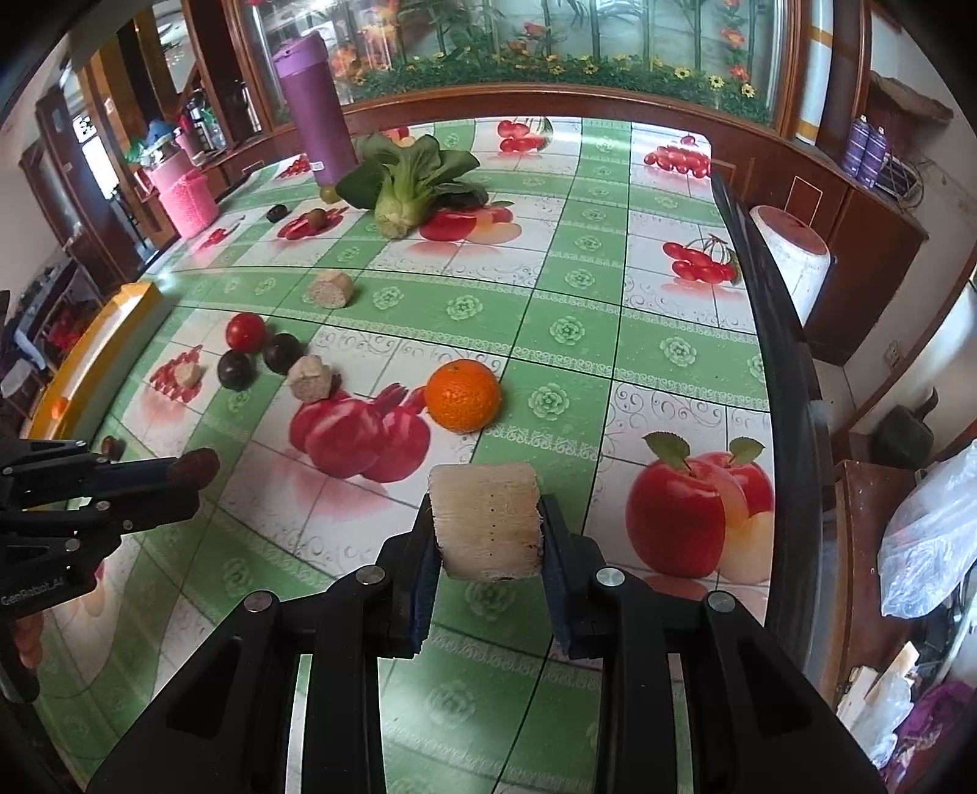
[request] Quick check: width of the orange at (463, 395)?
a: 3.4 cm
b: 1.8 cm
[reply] a
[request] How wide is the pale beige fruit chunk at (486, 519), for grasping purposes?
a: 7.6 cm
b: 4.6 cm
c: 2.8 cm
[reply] c
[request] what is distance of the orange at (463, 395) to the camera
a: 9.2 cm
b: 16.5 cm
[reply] b
